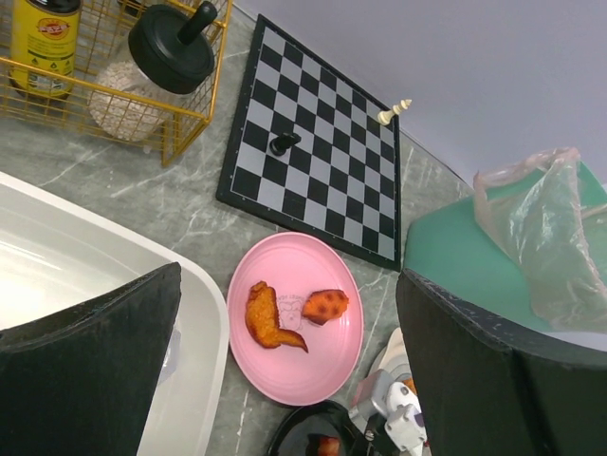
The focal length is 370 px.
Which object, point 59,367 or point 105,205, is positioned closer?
point 59,367

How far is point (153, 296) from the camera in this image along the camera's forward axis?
12.3 cm

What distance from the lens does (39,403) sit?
7.1 centimetres

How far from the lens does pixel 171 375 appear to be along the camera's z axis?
1.111 feet

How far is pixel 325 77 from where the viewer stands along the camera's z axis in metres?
0.603

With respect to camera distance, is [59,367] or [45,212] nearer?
[59,367]

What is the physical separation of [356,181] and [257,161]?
175 mm

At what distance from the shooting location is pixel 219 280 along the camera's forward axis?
0.414 m

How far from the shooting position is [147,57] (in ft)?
0.889

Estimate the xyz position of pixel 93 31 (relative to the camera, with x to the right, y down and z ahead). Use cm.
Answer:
(-22.6, -21.4, 39.7)

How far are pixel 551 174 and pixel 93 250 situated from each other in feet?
1.674

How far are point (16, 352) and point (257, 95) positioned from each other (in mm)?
478

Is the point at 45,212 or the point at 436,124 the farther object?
the point at 436,124

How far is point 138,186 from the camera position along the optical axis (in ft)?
1.270

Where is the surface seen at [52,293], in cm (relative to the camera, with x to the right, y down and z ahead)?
(-21.4, 5.4, 31.5)

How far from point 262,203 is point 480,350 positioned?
15.33 inches

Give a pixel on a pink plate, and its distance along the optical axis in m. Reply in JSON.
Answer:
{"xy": [296, 318], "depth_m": 0.456}

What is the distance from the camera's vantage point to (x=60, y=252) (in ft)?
1.050
